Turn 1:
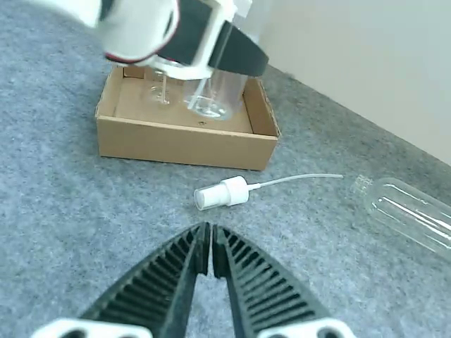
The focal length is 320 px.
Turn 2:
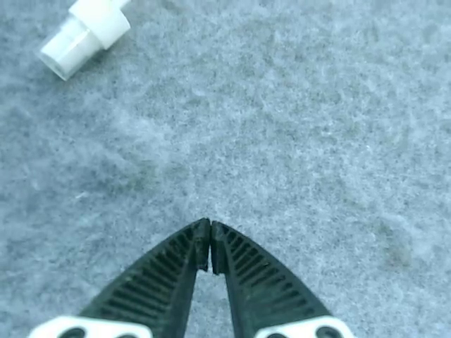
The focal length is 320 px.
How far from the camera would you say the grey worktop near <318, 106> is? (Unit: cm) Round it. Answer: 16 cm.
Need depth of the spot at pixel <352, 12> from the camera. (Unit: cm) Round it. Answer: 17 cm.
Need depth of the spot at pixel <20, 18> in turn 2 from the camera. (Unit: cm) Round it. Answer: 16 cm.
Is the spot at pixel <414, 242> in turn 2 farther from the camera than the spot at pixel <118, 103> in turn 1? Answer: No.
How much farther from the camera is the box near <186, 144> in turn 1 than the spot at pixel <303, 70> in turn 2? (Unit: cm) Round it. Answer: 11 cm.
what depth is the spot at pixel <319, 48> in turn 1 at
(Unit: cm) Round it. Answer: 45 cm.
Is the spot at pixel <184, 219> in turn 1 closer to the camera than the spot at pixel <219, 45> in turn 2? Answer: No.
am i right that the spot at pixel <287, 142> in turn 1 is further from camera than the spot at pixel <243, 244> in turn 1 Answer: Yes.
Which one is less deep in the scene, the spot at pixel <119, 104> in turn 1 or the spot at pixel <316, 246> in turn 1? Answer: The spot at pixel <316, 246> in turn 1.
